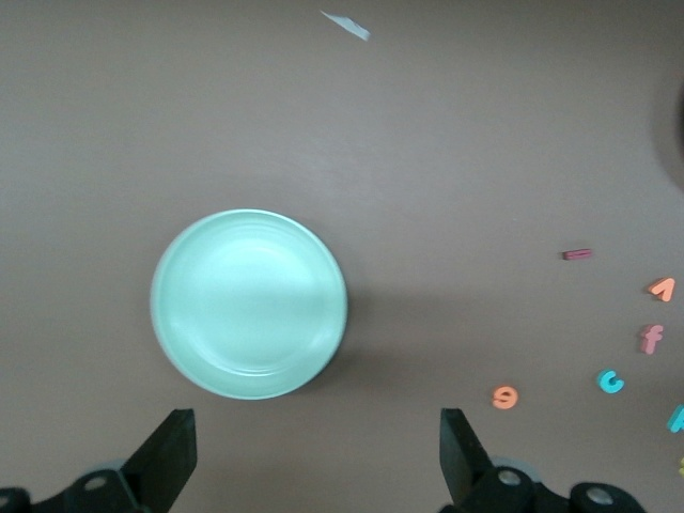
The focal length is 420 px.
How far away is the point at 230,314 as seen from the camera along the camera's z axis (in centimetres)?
44.1

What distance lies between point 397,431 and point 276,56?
42.2 centimetres

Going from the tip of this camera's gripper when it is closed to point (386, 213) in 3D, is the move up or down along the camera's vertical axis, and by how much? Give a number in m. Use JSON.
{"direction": "up", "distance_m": 0.113}

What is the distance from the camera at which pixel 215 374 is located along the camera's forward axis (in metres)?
0.435

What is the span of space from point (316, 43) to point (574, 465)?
54.0 centimetres

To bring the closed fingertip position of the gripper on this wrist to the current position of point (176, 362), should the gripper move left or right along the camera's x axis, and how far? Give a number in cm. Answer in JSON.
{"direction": "left", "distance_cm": 16.3}

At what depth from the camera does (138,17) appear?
0.420 meters

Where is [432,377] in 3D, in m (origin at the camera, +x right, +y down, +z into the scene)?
(0.096, 0.128, 0.454)

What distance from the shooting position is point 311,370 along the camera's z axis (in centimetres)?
43.0

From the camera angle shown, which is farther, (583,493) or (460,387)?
(460,387)

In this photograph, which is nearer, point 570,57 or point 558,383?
point 570,57

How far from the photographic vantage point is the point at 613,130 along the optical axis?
43.3cm

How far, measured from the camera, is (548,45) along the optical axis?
0.425 meters

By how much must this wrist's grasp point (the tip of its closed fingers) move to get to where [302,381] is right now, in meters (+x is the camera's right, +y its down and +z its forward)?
(-0.033, 0.062, 0.264)

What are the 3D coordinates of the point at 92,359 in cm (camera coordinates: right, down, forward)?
(-27.7, 10.8, 44.9)

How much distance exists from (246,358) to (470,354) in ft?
0.799

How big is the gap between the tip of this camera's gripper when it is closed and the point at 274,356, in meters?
0.289

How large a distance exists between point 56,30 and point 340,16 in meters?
0.291

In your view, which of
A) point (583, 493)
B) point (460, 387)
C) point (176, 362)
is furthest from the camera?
point (460, 387)

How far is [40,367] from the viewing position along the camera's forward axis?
45.0 centimetres

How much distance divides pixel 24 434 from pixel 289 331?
1.044 ft

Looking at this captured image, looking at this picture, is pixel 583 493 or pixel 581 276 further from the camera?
pixel 581 276

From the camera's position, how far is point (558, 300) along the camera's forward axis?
448mm

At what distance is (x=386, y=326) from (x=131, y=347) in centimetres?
27.8

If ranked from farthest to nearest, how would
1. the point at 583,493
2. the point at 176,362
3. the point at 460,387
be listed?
the point at 460,387 → the point at 176,362 → the point at 583,493

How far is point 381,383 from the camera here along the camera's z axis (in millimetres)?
454

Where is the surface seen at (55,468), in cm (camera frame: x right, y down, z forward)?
(-32.4, 23.2, 45.9)
